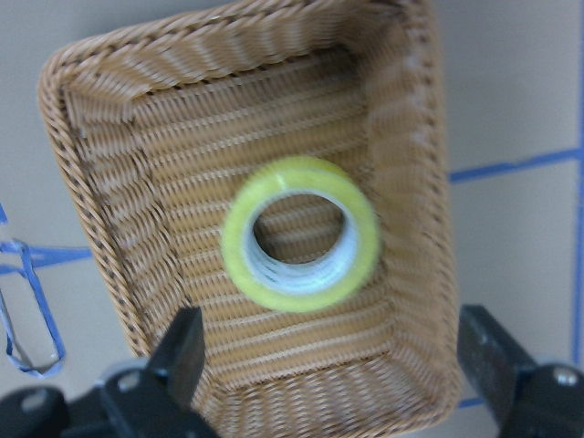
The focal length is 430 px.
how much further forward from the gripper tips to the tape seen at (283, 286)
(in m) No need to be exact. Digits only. 0.15
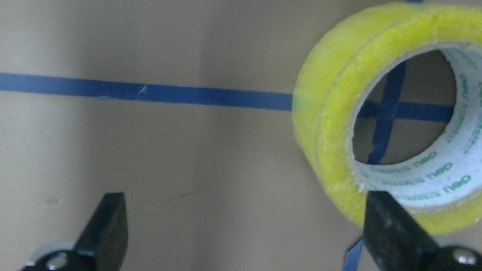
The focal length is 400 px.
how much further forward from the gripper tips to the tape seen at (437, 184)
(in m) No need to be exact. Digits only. 0.05
